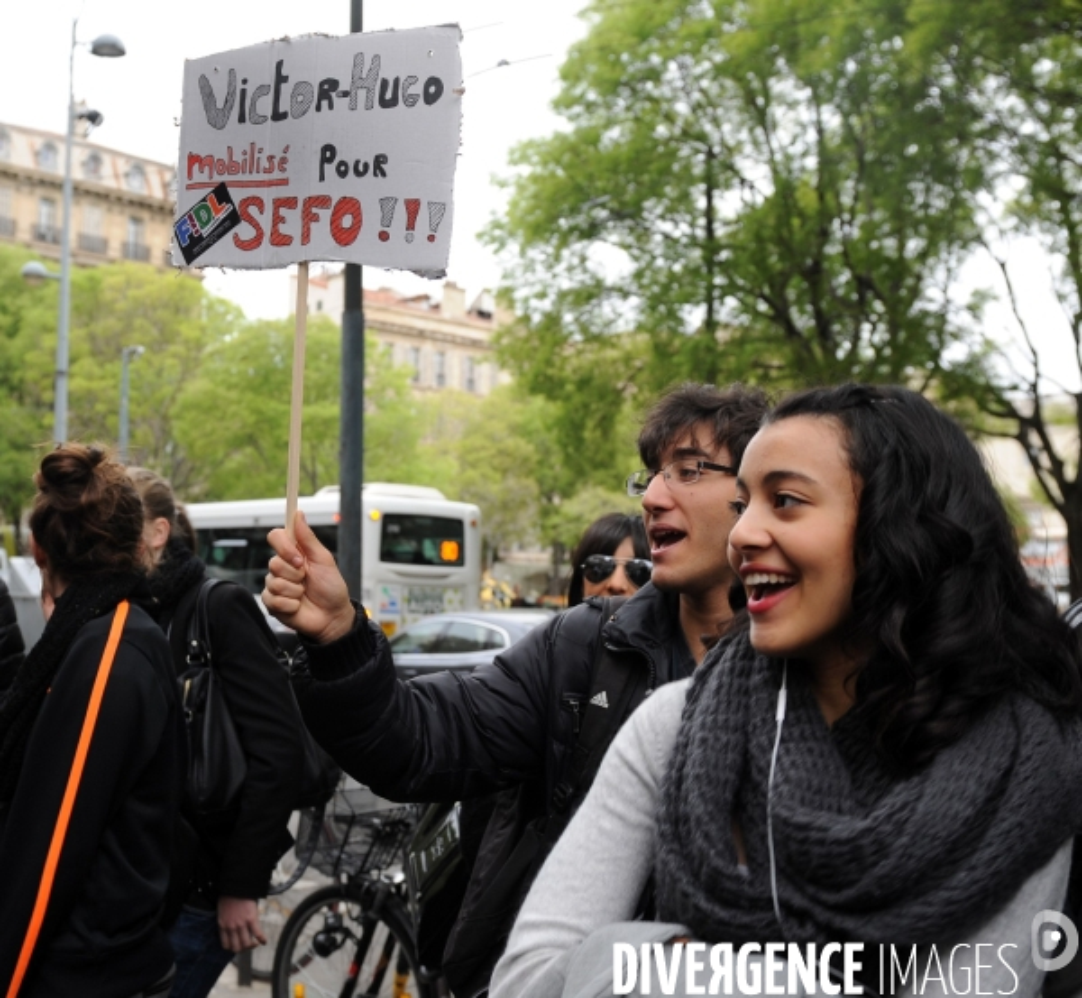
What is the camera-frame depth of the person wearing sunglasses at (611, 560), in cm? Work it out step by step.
Edge pixels: (610, 513), (610, 596)
Real span across the line of sight ~ 27.9 cm
Span in the image = 596 - 513 = 83 px
Focal length ~ 1390 px
Depth = focal length * real span / span in the image = 1390 * 27.9 / 83 = 467.2 cm
